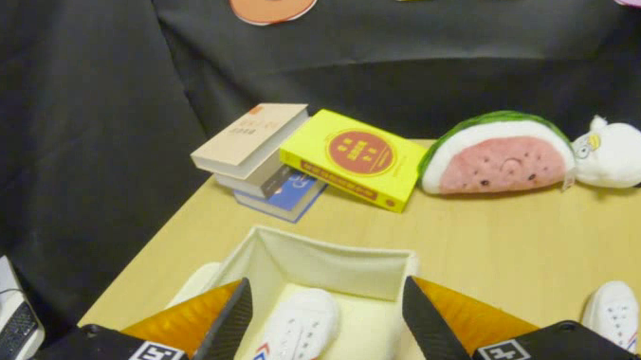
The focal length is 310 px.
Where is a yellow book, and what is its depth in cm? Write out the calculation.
Location: (355, 159)
Opposite edges: (295, 132), (415, 182)
Apparent size = √((415 - 295)² + (182 - 132)²) = 130 px
Real size ≈ 25.4 cm
Distance from the camera = focal length · real size / apparent size = 310 · 25.4 / 130 = 60.6 cm
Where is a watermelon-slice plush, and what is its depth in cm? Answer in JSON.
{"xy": [498, 155], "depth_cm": 45.8}
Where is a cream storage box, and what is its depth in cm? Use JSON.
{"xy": [326, 262], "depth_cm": 31.7}
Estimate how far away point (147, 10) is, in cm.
75.7
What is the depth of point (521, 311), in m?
0.29
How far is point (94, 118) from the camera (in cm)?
67.7
